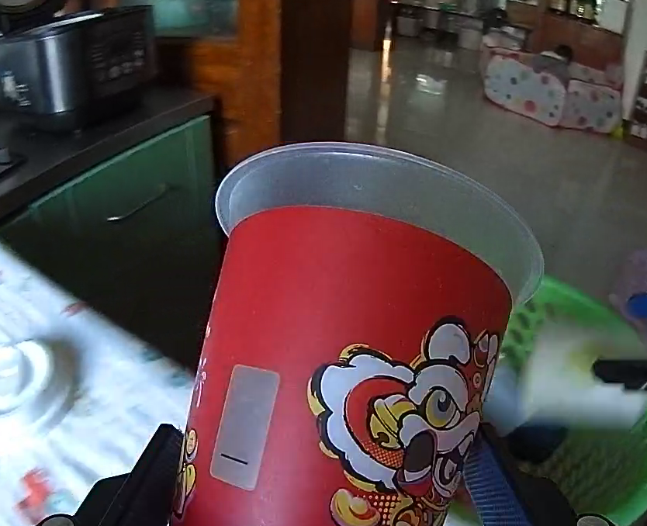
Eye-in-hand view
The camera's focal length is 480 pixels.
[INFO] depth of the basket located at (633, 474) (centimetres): 27.5
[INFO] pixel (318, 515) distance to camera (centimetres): 7.8
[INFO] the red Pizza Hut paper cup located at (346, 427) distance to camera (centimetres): 8.2
